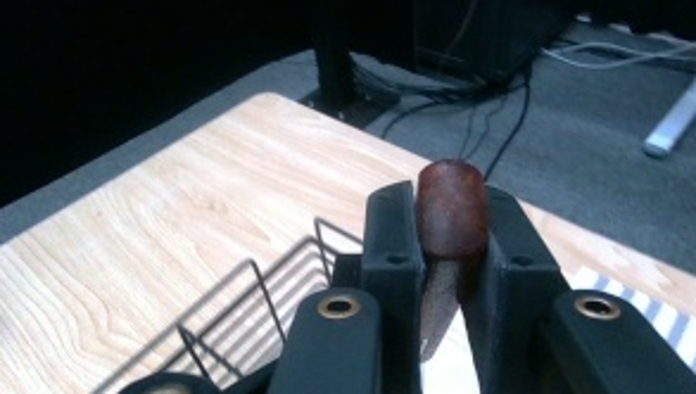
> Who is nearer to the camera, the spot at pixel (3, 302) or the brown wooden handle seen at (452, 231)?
It looks like the brown wooden handle seen at (452, 231) is nearer.
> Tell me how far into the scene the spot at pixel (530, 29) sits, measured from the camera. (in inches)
I'd estimate 70.5 in.
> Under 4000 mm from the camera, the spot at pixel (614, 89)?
yes
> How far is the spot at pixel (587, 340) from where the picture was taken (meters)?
0.061 m.
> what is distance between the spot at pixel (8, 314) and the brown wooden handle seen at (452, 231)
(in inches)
I'd say 21.5 in.
